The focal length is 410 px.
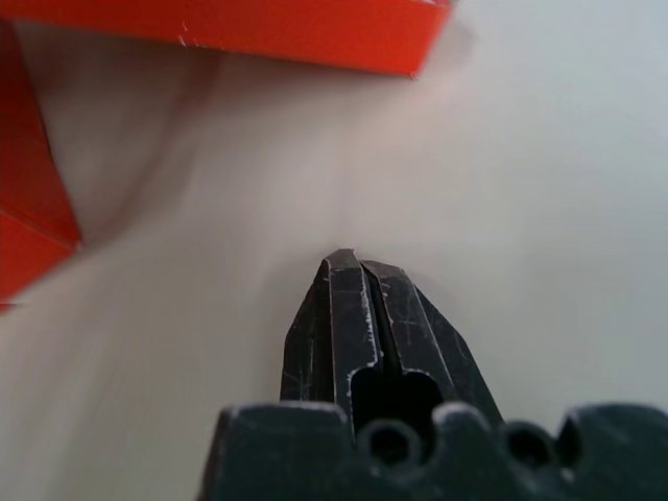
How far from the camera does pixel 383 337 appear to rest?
0.067 metres

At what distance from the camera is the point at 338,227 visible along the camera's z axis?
11.1 centimetres

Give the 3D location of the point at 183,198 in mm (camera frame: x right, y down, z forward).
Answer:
(-44, -15, 124)

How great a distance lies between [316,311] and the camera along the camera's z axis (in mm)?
70

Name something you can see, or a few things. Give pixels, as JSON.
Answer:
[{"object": "red wall", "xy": [261, 31]}]

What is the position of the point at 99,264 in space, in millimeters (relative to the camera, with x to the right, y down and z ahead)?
(-64, 4, 114)

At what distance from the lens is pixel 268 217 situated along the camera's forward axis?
116 millimetres

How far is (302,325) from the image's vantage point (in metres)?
0.069

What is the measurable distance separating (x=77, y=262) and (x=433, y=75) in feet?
0.375

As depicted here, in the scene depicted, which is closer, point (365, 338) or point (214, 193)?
point (365, 338)

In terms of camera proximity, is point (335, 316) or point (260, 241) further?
point (260, 241)

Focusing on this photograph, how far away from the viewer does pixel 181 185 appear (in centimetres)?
12.6

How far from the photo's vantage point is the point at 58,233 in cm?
11.0

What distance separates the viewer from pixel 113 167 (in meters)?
0.131

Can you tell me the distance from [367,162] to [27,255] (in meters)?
0.095

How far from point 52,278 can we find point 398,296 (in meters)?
0.097

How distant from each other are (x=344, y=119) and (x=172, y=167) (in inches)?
2.18
